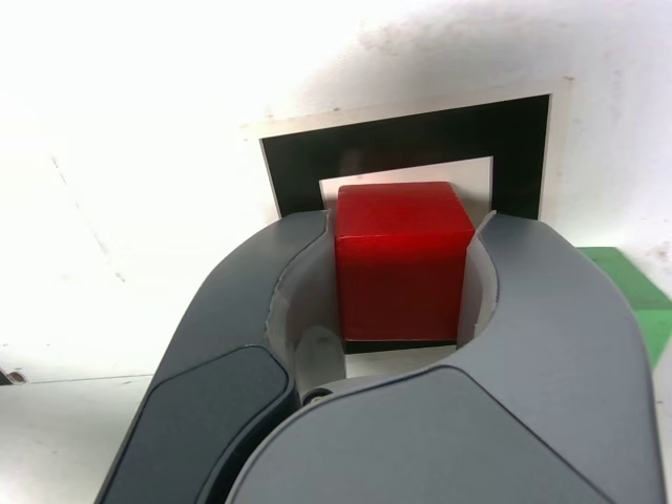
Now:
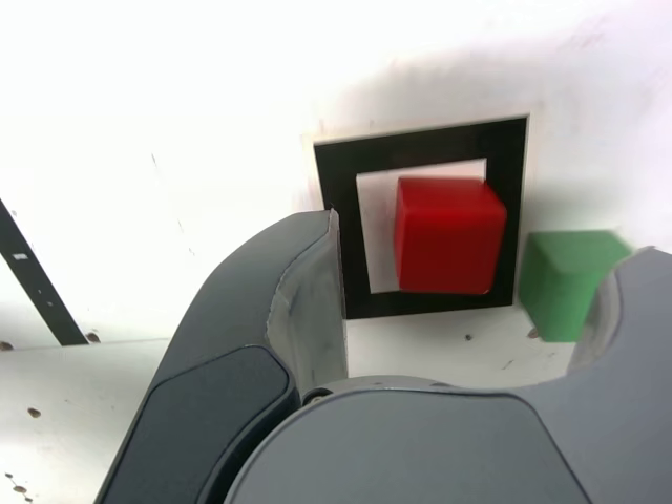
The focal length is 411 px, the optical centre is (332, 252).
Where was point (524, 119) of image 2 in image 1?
[546, 98]
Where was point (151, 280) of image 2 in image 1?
[78, 311]
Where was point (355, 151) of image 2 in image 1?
[317, 148]
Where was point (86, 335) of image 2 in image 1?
[9, 375]
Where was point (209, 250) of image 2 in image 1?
[143, 275]
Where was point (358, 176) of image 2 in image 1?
[323, 184]
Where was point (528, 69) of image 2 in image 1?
[551, 30]
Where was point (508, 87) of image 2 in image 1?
[523, 57]
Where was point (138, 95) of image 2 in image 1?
[24, 76]
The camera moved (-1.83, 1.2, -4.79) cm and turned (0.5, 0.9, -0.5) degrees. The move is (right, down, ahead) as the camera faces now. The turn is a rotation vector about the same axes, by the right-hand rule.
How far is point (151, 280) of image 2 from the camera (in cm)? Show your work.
Match in image 1: (78, 311)
Lens distortion: small
Corrected for the turn = (78, 311) rotated by (-0.5, -0.9, 0.5) degrees = (68, 313)
Disparity in x = 68 - 151 = -83 px
Pixels from centre = 68 - 332 = -264 px
Depth = (focal length * move right - pixels from centre * move ahead) / disparity = (411 * (-1.83) - (-264) * (-4.79)) / (-83) = (-752.13 - 1264.56) / (-83) = -2016.69 / (-83) = 24.3 cm
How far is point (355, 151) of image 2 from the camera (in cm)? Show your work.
Match in image 1: (317, 148)
Lens distortion: small
Corrected for the turn = (317, 148) rotated by (-0.5, -0.9, 0.5) degrees = (311, 152)
Disparity in x = 311 - 355 = -44 px
Pixels from centre = 311 - 332 = -21 px
Depth = (focal length * move right - pixels from centre * move ahead) / disparity = (411 * (-1.83) - (-21) * (-4.79)) / (-44) = (-752.13 - 100.59) / (-44) = -852.72 / (-44) = 19.4 cm
